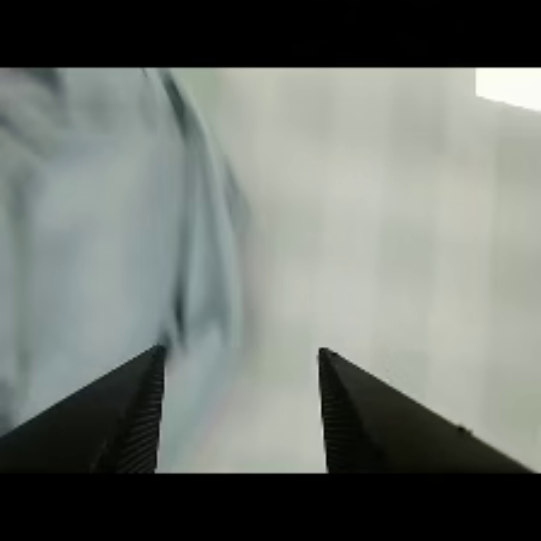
The spot at pixel (56,163) has a depth from the camera of 35.1 cm.
The distance from the spot at pixel (440,160) to the spot at pixel (452,252) is 6.3 cm.
Seen from the camera, the spot at pixel (525,150) lies at a depth of 39.3 cm.
The depth of the spot at pixel (431,365) is 37.3 cm.
The spot at pixel (274,324) appears at a camera distance of 36.8 cm.
